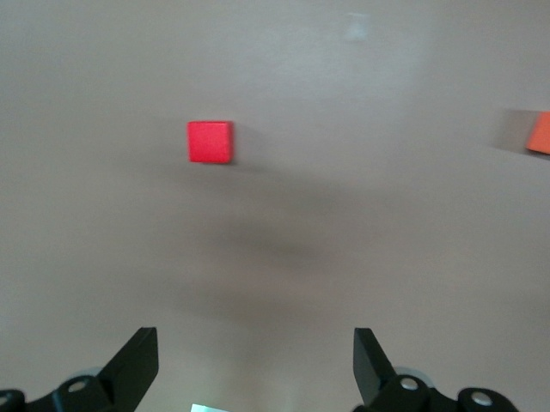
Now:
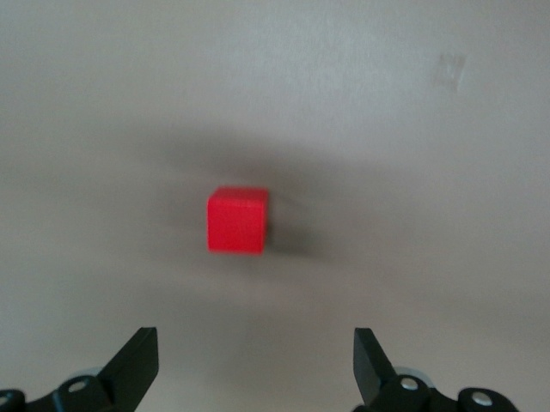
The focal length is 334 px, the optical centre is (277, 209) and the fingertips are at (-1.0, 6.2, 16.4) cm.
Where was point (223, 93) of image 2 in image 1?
[197, 50]
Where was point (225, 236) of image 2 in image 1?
[202, 150]
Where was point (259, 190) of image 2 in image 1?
[225, 121]
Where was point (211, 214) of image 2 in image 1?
[191, 132]
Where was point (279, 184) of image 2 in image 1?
[241, 117]
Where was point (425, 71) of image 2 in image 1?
[341, 26]
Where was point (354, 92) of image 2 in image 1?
[290, 45]
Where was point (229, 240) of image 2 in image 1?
[205, 153]
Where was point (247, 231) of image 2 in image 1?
[217, 145]
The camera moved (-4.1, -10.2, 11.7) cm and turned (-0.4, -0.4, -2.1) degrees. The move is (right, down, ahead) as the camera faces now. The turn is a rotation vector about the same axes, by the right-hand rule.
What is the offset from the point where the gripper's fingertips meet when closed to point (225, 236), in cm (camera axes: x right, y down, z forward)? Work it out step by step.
Same point in image 1: (202, 150)
Lens distortion: small
With the camera's turn undone = (202, 150) rotated by (0.4, 0.4, 2.1) degrees = (207, 145)
Parallax in y = 145 - 236 = -91 px
Pixels from centre = 145 - 209 = -64 px
Depth = (focal length * move down - pixels from centre * move ahead) / parallax = (334 * (-10.2) - (-64) * 11.7) / (-91) = (-3406.8 - (-748.8)) / (-91) = -2658 / (-91) = 29.2 cm
Right of the camera = (x - centre x) * depth / focal length = (225 - 277) * 29.2 / 334 = -4.5 cm
Down from the camera = (y - centre y) * depth / focal length = (236 - 209) * 29.2 / 334 = 2.4 cm
Offset = (right, down, depth) - fingertips = (-4.5, 2.4, 29.2) - (-1.0, 6.2, 16.4) = (-3.5, -3.8, 12.8) cm
Between the fingers? no
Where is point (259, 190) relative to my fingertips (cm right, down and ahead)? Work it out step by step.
Same point in image 1: (225, 121)
Lens distortion: small
With the camera's turn undone = (225, 121) rotated by (0.4, 0.4, 2.1) degrees = (231, 117)
Parallax in y = 117 - 190 = -73 px
Pixels from centre = 117 - 209 = -92 px
Depth = (focal length * move down - pixels from centre * move ahead) / parallax = (334 * (-10.2) - (-92) * 11.7) / (-73) = (-3406.8 - (-1076.4)) / (-73) = -2330.4 / (-73) = 31.9 cm
Right of the camera = (x - centre x) * depth / focal length = (259 - 277) * 31.9 / 334 = -1.7 cm
Down from the camera = (y - centre y) * depth / focal length = (190 - 209) * 31.9 / 334 = -1.8 cm
Offset = (right, down, depth) - fingertips = (-1.7, -1.8, 31.9) - (-1.0, 6.2, 16.4) = (-0.7, -8.0, 15.5) cm
Between the fingers? no
